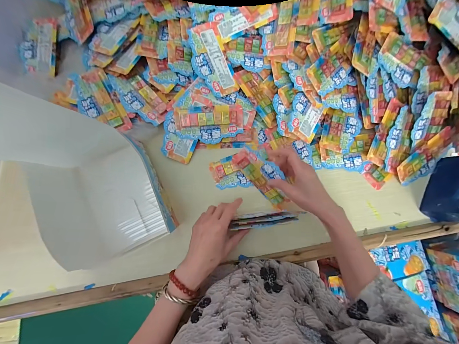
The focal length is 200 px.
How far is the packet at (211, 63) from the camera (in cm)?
41.9
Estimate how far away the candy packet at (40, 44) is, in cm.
43.3
